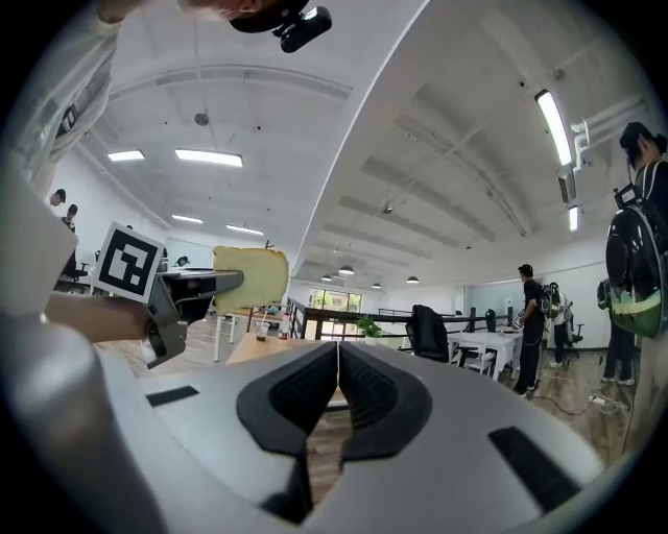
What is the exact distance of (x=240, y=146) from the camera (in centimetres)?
240.1

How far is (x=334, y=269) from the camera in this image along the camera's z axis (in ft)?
23.785

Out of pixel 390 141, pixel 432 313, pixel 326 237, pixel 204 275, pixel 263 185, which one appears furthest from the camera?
pixel 326 237

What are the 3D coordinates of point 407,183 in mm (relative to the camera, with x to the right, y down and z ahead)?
(1466, -1735, 2933)

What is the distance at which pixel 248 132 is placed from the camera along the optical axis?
2.110 metres

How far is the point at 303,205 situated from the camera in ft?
14.559

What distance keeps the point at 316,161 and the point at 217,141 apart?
2086 mm

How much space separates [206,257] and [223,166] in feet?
11.990

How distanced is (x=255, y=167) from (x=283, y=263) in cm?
392.6

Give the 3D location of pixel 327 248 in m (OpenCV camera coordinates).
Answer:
(-0.448, -0.745, 6.846)

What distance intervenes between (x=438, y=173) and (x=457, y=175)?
0.391m

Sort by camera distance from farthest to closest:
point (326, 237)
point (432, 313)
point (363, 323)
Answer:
point (326, 237) → point (432, 313) → point (363, 323)

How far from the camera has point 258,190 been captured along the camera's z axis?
382.0cm

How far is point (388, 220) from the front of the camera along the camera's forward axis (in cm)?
439.0

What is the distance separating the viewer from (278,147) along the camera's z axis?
2486 millimetres

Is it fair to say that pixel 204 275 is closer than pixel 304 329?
Yes

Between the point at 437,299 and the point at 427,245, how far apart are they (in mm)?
2413

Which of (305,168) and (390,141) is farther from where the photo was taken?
(305,168)

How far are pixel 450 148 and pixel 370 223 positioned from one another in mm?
3290

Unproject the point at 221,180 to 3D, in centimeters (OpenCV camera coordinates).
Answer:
(-311.9, -229.2, 340.2)

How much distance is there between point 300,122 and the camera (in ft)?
6.483

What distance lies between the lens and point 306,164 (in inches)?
114.06

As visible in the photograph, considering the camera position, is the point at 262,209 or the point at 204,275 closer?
the point at 204,275
